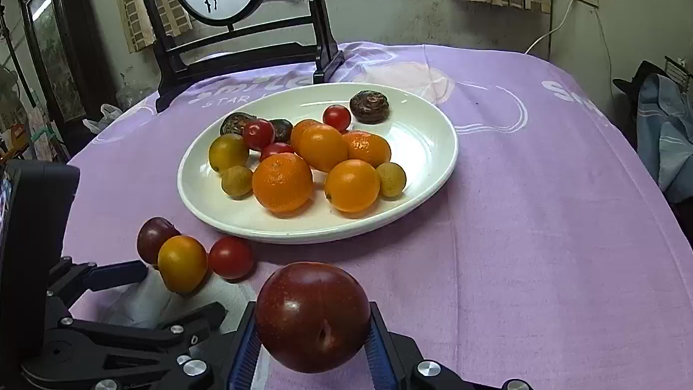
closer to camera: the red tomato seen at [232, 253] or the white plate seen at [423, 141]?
red tomato

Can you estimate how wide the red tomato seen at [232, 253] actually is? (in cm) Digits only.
3.1

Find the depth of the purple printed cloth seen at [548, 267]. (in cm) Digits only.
16.2

